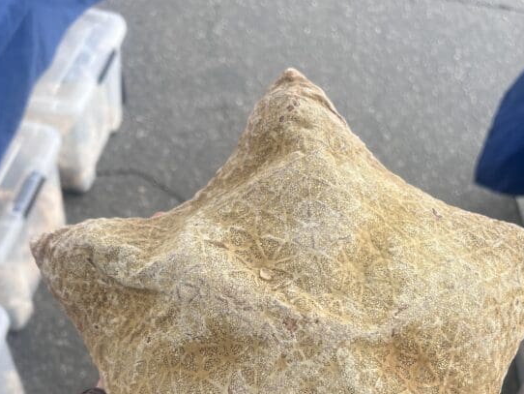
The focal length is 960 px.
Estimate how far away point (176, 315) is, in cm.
143.9
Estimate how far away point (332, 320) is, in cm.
140.7
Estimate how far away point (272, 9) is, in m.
3.025
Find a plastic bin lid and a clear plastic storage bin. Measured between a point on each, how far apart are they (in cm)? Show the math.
Plastic bin lid: at (78, 63), depth ≈ 243.7 cm
Clear plastic storage bin: at (82, 94), depth ≈ 239.7 cm
Offset in the image plane ≈ 9.0 cm
Depth offset = 243.7 - 239.7 = 4.0 cm
Distance = sqrt(offset in the image plane^2 + depth offset^2) = sqrt(9.0^2 + 4.0^2) = 9.8 cm
